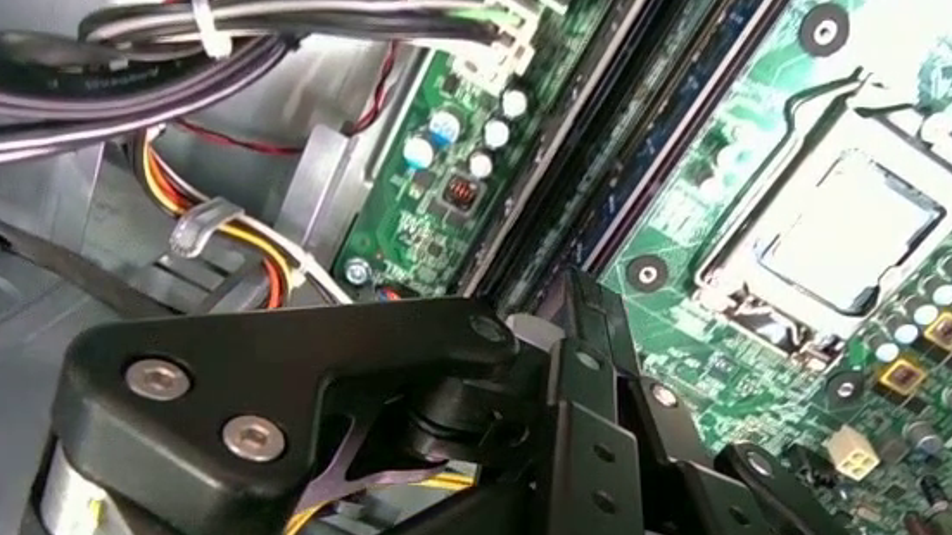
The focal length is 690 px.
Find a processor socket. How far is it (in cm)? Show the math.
Location: (852, 202)
Edges: (753, 177), (916, 269)
Apparent size = √((916 − 753)² + (269 − 177)²) = 187 px
True size ≈ 5.3 cm
Depth = focal length × true size ÷ apparent size = 690 × 5.3 ÷ 187 = 19.6 cm
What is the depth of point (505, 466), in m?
0.116
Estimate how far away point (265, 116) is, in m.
0.197
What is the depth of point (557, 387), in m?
0.111
